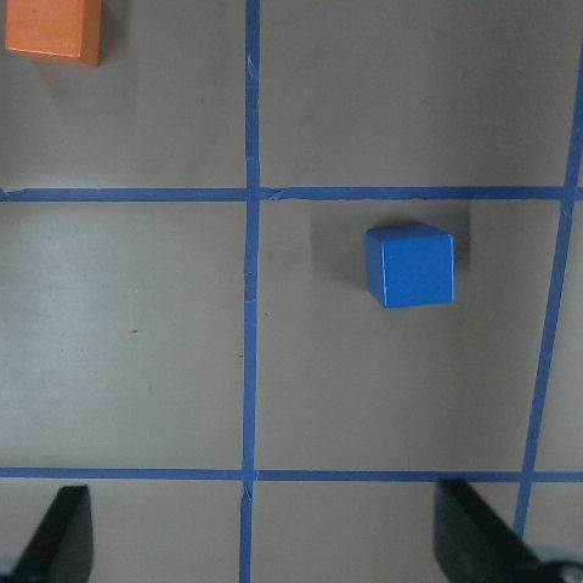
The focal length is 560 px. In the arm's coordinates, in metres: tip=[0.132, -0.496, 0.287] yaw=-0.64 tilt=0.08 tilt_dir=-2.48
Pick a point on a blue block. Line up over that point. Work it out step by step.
Blue block: at (411, 258)
Going straight down, the gripper lands at: (242, 300)
Error right in the picture ≈ 0.116 m
Error up in the picture ≈ 0.037 m
Picture right, in the arm's axes = (cos(yaw), sin(yaw)) = (cos(-0.64), sin(-0.64)) = (0.802, -0.597)
Picture up, in the arm's axes = (-sin(yaw), cos(yaw)) = (0.597, 0.802)
Move = error right × picture right + error up × picture up = 0.116 × (0.802, -0.597) + 0.037 × (0.597, 0.802) = (0.115, -0.040) m
Target = tip + move = (0.132, -0.496) + (0.115, -0.040) = (0.247, -0.536) m
Distance to move = √(0.115² + (-0.040)²) = 0.122 m
Lined up to begin with (within 0.02 m)? 0.122 ≥ 0.02, so no
